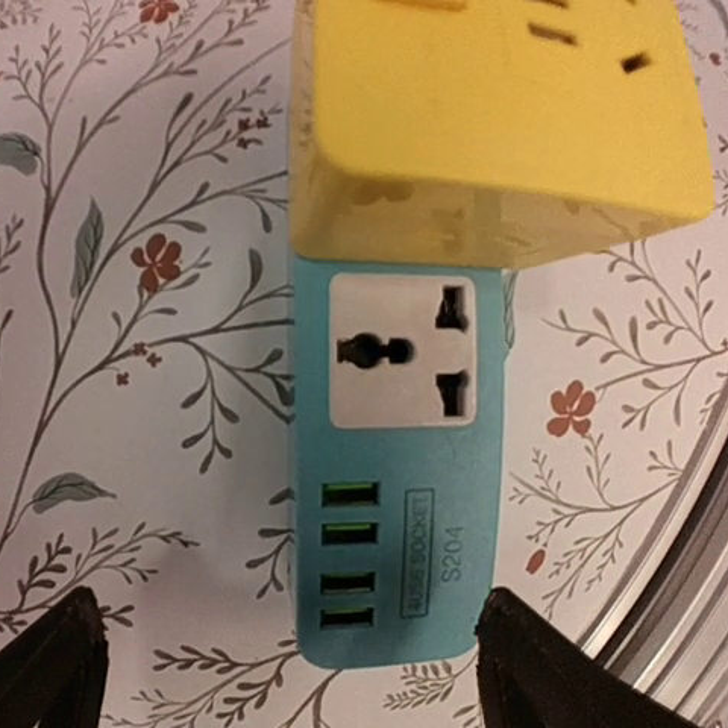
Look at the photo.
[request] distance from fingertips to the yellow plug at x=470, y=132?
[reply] approximately 0.090 meters
